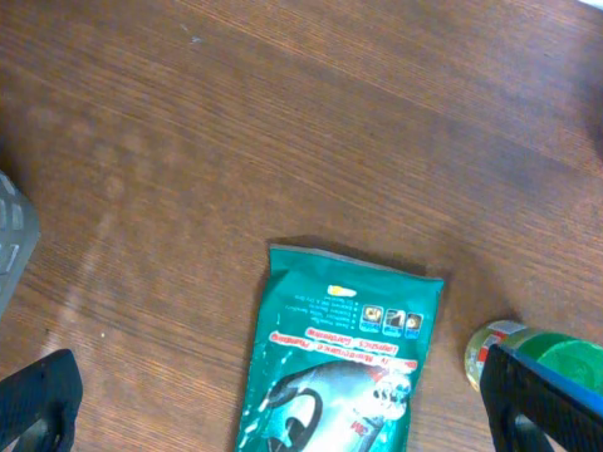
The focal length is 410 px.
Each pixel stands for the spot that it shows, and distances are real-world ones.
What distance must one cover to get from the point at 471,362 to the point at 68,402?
0.312 m

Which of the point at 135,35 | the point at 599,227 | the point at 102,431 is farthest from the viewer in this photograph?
the point at 599,227

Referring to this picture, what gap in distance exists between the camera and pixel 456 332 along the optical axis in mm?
344

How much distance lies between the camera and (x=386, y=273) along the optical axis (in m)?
0.327

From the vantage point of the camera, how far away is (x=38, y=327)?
314mm

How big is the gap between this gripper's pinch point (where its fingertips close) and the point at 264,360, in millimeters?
234

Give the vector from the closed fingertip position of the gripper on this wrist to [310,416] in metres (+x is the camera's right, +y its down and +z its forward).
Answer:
(0.012, 0.111, 0.216)

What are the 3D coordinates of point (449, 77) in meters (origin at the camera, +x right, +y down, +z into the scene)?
(0.130, -0.131, 0.364)

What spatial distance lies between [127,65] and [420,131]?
25.7 cm

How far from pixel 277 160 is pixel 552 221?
9.61 inches

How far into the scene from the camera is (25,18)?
0.334 m

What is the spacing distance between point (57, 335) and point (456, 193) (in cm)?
34.9

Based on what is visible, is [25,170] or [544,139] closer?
[25,170]

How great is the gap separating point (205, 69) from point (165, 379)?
25.9 centimetres

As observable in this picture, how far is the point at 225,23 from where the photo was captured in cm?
35.0

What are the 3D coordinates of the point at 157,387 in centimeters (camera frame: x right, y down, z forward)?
(-11.5, 12.8, 31.8)

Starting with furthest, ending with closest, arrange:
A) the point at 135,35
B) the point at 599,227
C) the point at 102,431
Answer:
the point at 599,227
the point at 135,35
the point at 102,431

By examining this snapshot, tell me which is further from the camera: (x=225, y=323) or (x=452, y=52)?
(x=452, y=52)

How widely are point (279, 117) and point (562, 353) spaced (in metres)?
0.266

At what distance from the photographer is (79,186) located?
1.071 ft

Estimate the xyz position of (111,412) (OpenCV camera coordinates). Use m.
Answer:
(-0.150, 0.147, 0.313)

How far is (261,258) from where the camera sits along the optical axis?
335 mm

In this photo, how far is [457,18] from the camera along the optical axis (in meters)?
0.370

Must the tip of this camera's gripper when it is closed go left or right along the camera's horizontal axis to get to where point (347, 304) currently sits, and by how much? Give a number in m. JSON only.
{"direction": "right", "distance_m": 0.040}

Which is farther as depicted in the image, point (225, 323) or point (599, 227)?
point (599, 227)

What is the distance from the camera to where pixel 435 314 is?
0.328 metres

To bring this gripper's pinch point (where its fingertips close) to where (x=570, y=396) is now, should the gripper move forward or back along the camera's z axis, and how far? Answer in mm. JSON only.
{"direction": "back", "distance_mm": 23}
